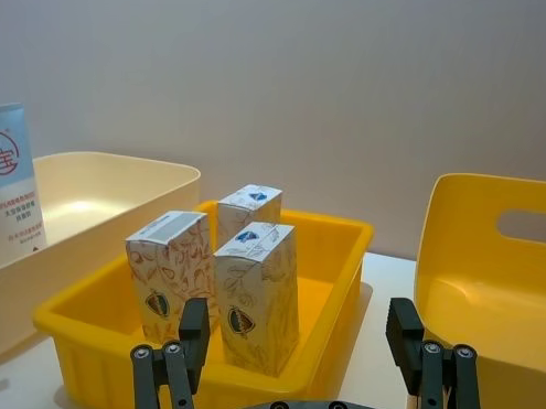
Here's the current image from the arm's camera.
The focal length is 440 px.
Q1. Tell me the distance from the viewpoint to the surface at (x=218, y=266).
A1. 11.0in.

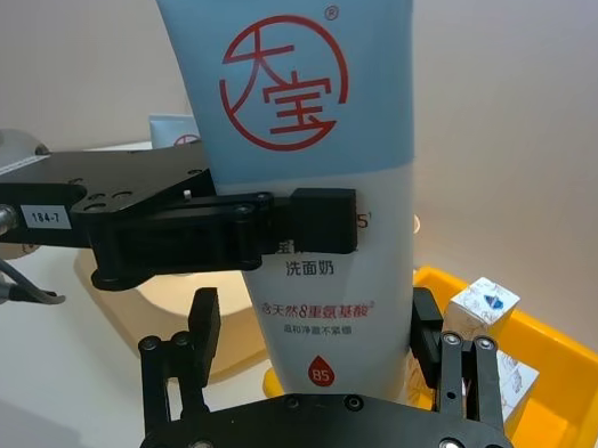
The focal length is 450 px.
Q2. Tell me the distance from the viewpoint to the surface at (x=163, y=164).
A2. 6.4in.

